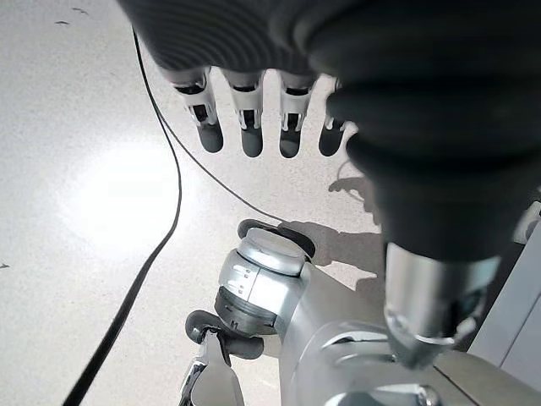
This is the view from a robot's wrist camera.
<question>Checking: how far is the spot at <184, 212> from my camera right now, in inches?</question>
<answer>Roughly 23.7 inches.</answer>
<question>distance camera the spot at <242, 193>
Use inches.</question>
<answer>That's 25.0 inches.</answer>
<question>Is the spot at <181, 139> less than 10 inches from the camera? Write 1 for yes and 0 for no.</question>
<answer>0</answer>
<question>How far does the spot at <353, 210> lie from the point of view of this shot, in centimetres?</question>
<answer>It's 68.7 centimetres away.</answer>
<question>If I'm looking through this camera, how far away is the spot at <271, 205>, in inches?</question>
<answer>Somewhere near 26.3 inches.</answer>
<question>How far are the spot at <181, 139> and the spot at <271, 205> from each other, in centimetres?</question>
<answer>Just about 26.3 centimetres.</answer>
